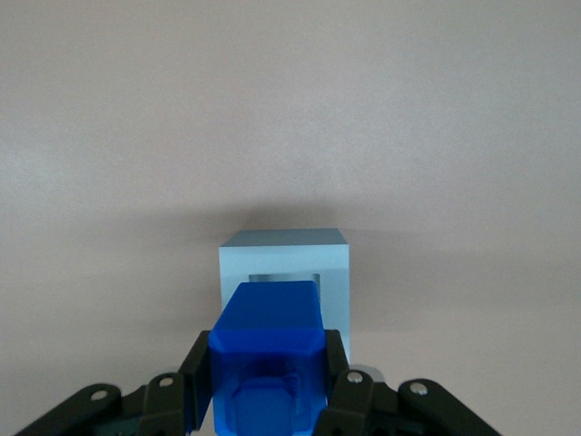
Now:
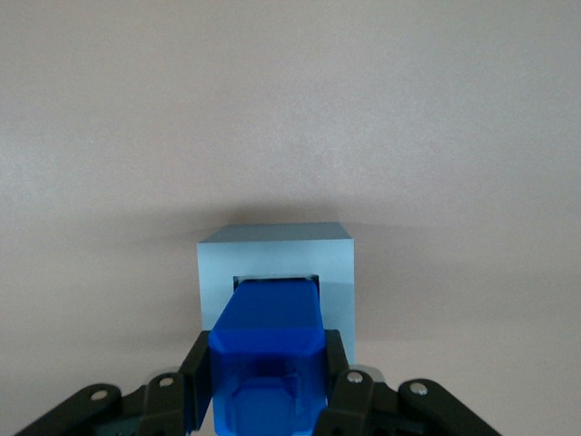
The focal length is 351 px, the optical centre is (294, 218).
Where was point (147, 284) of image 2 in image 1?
[170, 285]
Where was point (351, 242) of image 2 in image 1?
[347, 247]
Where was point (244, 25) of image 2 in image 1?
[253, 58]
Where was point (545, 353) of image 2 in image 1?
[523, 343]
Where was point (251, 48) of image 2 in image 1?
[260, 78]
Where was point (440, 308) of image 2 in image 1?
[429, 304]
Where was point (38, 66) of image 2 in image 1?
[75, 96]
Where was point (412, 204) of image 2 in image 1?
[403, 212]
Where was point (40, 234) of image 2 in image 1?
[76, 242]
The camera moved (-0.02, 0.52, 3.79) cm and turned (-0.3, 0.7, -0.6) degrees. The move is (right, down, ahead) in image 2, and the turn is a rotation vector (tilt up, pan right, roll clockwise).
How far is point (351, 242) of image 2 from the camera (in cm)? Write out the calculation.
Same point in image 1: (347, 247)
Lens distortion: small
Corrected for the turn = (347, 247) rotated by (0.3, -0.7, 0.6) degrees = (342, 246)
Shift in x = 342 - 351 = -9 px, too small to triangulate
Depth ~ 20.0 cm
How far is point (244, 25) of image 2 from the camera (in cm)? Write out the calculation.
Same point in image 1: (253, 58)
Lens distortion: small
Corrected for the turn = (253, 58) rotated by (0.3, -0.7, 0.6) degrees = (250, 55)
Shift in y = 55 - 25 = 30 px
Pixels from centre = 55 - 218 = -163 px
Depth = (focal length * move down - pixels from centre * move ahead) / shift = (351 * 0.52 - (-163) * 3.79) / 30 = (182.52 - (-617.77)) / 30 = 800.29 / 30 = 26.7 cm
